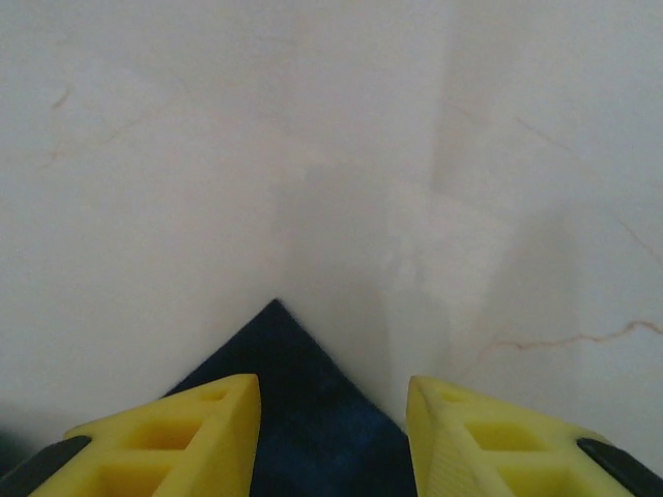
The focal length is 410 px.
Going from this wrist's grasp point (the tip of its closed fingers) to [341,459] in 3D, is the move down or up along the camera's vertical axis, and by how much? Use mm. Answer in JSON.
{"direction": "down", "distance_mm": 20}

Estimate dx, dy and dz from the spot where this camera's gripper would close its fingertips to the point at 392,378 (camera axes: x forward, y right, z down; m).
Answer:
(0.011, 0.015, 0.000)

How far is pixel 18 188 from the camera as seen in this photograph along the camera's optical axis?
100mm

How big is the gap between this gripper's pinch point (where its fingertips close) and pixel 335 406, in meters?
0.01

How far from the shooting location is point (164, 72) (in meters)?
0.10

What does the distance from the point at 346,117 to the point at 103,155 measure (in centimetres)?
6.0

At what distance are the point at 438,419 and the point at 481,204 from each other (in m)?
0.06

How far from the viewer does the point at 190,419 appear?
71 mm

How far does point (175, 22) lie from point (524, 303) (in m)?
0.11

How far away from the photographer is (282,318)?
0.10 metres

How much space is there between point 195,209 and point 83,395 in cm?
5.7

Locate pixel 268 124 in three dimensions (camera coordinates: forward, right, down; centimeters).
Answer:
(9.9, -1.5, -3.0)

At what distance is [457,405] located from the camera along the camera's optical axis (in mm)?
75

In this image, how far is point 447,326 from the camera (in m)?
0.10

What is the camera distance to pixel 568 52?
98 mm

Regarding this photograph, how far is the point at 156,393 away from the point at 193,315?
0.02 meters

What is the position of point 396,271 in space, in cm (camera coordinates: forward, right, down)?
(10.3, 1.7, 0.6)

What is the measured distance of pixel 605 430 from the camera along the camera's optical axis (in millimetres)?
107

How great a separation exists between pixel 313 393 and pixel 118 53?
9.6cm

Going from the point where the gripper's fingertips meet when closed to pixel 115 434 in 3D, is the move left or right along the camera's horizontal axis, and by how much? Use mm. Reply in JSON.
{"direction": "left", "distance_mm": 36}

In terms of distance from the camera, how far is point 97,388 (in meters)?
0.10

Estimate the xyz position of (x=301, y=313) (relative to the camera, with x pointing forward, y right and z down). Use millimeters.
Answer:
(103, -7, 16)
